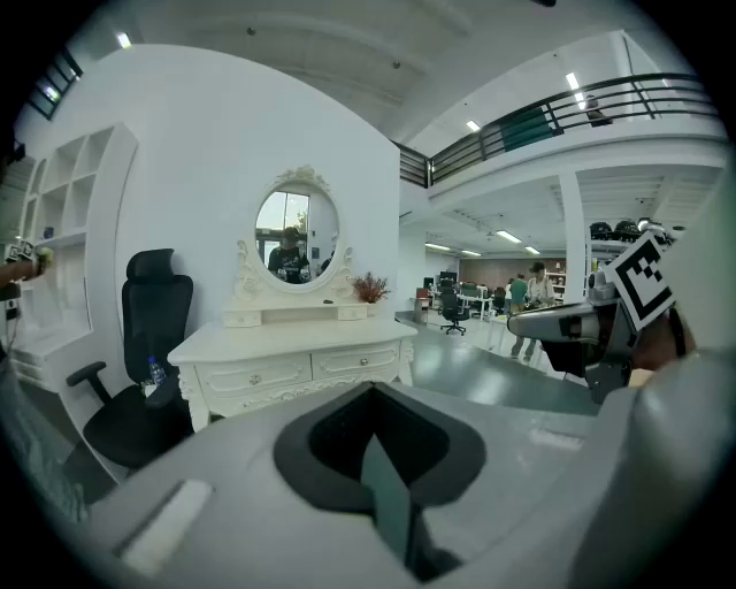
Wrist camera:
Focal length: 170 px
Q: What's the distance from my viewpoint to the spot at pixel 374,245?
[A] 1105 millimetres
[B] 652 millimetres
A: A
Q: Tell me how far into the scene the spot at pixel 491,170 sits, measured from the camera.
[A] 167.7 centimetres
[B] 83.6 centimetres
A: A
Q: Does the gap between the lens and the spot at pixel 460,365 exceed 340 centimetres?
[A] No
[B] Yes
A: A
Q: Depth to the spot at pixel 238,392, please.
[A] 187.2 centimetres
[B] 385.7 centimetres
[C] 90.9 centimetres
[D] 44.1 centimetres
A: D
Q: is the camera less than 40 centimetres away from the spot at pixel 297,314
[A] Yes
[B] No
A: B
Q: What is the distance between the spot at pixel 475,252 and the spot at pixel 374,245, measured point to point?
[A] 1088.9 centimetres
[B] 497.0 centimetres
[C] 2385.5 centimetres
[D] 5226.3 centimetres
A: B
